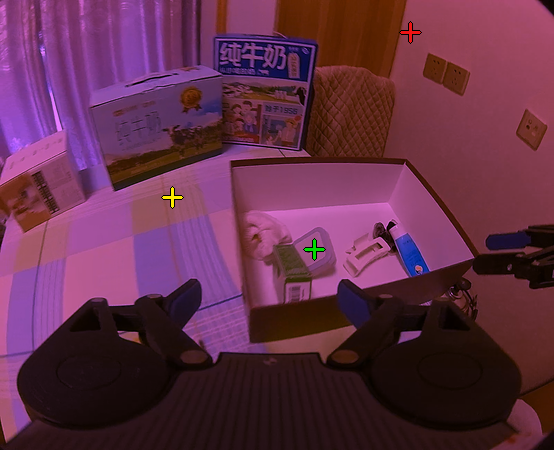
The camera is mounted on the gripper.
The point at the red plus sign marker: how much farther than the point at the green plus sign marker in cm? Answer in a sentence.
It's 25.4 cm deeper.
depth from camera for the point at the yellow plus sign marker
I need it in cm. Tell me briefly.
About 49.4 cm from the camera.
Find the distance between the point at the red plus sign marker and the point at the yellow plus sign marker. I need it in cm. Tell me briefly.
Close to 94.1 cm.
